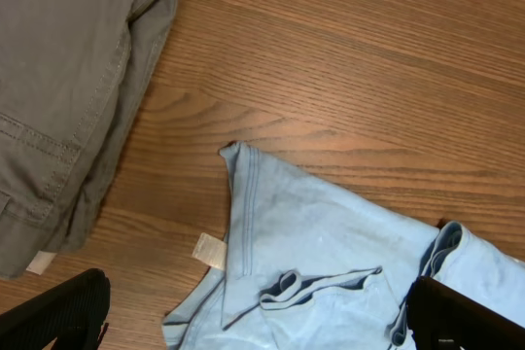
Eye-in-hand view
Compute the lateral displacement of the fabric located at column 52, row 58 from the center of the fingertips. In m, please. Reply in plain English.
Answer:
The arm's lateral step to align the jaws with the fabric located at column 52, row 58 is 0.130 meters left.
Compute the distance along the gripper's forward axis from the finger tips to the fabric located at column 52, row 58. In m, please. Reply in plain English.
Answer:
The approach depth from the fingertips to the fabric located at column 52, row 58 is about 0.138 meters.
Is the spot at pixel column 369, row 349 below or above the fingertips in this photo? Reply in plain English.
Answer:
In the photo, the spot at pixel column 369, row 349 is below the fingertips.
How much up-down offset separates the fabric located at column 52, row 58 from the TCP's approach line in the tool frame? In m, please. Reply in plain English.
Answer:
According to the wrist camera, the fabric located at column 52, row 58 sits relative to the claw's center line at 0.052 meters up.
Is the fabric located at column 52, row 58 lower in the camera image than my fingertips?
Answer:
No.
